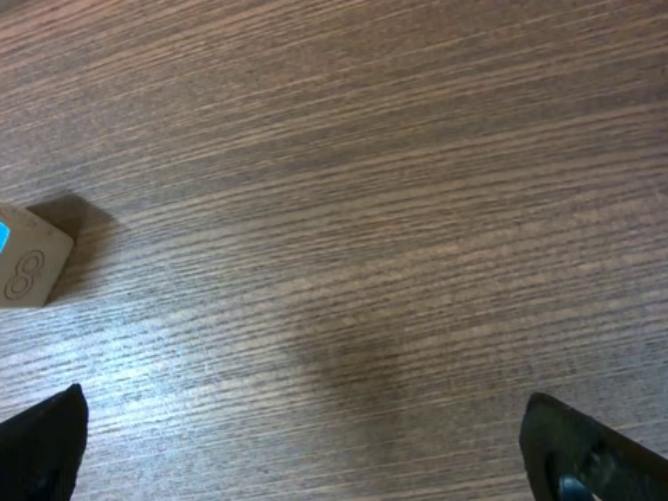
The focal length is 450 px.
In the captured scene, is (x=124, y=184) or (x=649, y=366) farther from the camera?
(x=124, y=184)

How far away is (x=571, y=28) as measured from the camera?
149 mm

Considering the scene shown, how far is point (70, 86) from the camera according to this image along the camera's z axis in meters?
0.17

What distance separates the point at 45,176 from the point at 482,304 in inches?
6.58

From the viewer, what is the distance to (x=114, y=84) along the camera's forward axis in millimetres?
169

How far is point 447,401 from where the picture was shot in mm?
142

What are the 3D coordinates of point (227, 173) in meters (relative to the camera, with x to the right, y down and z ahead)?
(-0.038, -0.028, 0.159)

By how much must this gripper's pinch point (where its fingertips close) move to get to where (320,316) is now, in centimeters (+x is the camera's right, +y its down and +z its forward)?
(0.2, -1.3, 5.5)

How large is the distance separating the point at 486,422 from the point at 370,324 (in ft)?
0.15

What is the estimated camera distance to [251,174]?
158 mm

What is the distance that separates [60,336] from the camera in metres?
0.16

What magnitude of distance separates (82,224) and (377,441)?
0.430 ft

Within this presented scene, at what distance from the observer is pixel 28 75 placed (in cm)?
17.4

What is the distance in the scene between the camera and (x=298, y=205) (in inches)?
6.07

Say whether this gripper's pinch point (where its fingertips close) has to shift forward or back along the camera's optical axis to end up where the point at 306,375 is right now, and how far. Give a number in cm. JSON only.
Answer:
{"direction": "forward", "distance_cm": 5.3}

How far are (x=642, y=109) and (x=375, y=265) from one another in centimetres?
9.4

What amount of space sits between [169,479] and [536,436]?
0.12m

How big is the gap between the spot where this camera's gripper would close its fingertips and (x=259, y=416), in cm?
6.0

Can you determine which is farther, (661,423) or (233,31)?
(233,31)

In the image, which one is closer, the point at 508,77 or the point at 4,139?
the point at 508,77

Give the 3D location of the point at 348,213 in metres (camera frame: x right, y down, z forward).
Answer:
(0.005, -0.012, 0.152)

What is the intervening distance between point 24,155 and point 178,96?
0.07 meters

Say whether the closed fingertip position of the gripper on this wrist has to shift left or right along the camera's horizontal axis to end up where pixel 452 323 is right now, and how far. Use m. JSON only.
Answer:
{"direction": "right", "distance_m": 0.043}

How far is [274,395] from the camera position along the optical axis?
0.15m

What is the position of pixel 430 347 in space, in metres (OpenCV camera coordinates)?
(0.030, 0.030, 0.144)
